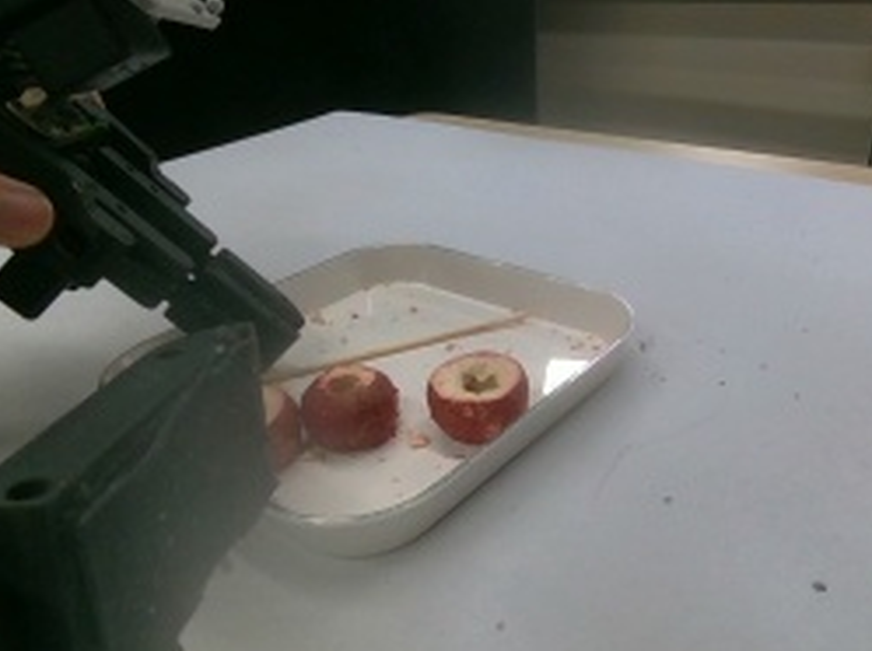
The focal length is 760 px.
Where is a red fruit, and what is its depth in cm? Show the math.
Pixel: (478, 383)
Edge pixels: (428, 397), (527, 397)
Span in pixels = 527 - 428 = 99 px
Real span ~ 3.0 cm
Distance = focal length * real span / span in pixels = 760 * 3.0 / 99 = 23.0 cm
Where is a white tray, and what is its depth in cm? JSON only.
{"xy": [386, 295], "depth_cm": 34.0}
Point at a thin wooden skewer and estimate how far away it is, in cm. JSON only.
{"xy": [464, 330], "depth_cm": 30.5}
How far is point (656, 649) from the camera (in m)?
0.171
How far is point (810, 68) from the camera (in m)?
1.450
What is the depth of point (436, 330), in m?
0.307
